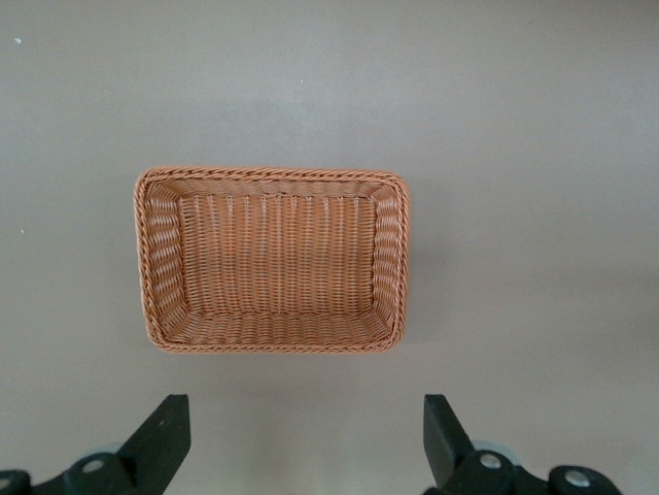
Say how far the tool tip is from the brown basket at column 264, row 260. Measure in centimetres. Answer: 42
